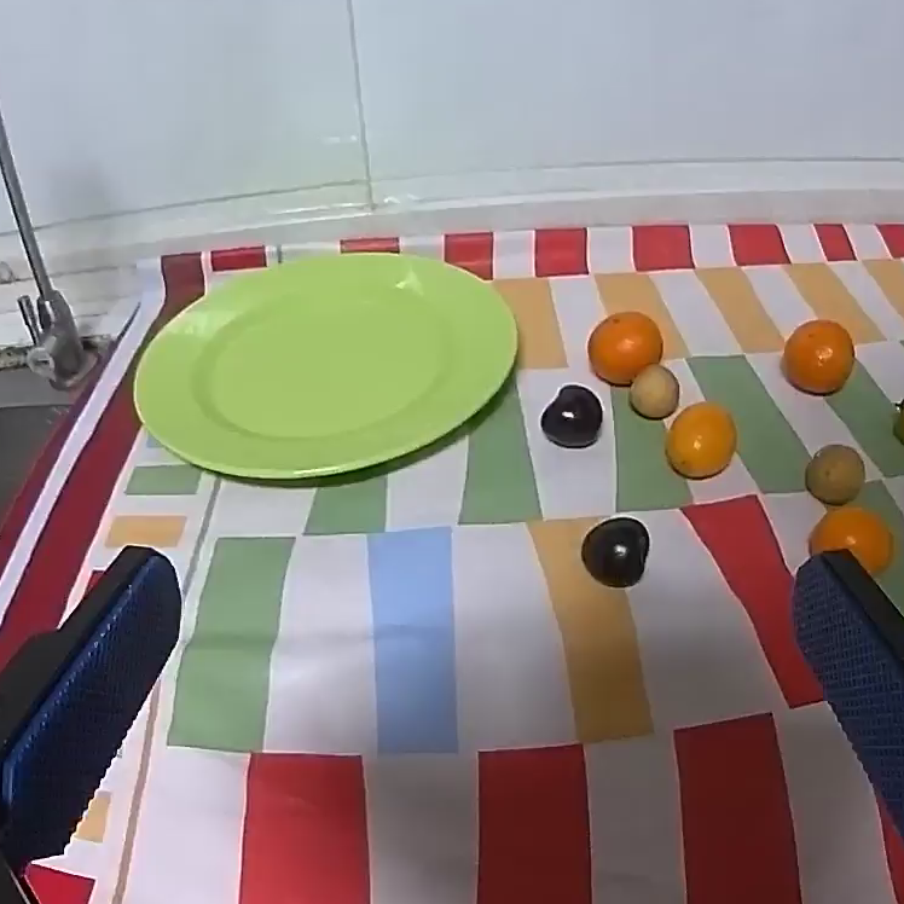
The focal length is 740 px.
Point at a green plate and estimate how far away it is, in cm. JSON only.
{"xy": [336, 364], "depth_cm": 41.8}
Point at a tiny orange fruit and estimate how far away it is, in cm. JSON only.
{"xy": [853, 527], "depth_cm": 26.9}
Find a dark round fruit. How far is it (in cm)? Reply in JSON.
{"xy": [618, 544], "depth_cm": 27.8}
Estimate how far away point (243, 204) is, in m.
0.508
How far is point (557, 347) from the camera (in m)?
0.432
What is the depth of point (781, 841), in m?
0.184
